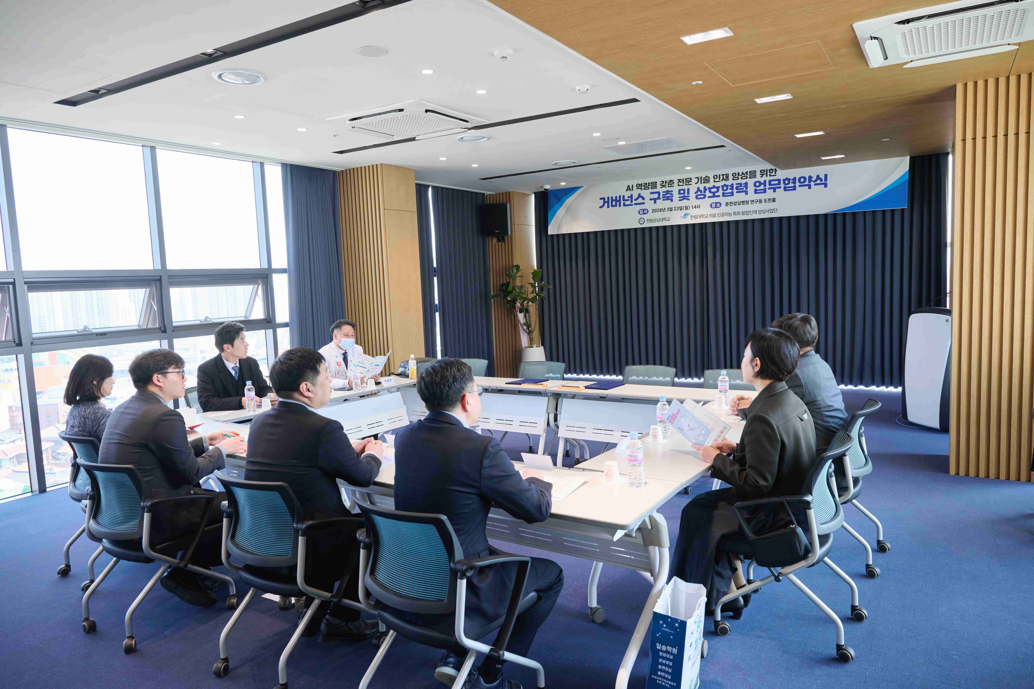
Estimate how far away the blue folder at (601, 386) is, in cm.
514.0
